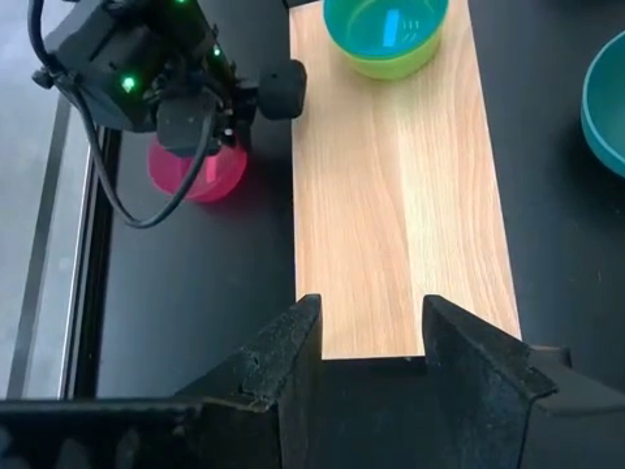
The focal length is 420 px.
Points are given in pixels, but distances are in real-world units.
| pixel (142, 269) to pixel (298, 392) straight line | 492 mm |
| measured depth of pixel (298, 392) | 75 mm |
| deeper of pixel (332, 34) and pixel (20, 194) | Pixel (20, 194) |
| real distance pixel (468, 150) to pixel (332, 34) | 177 mm |
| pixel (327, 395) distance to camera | 419 mm |
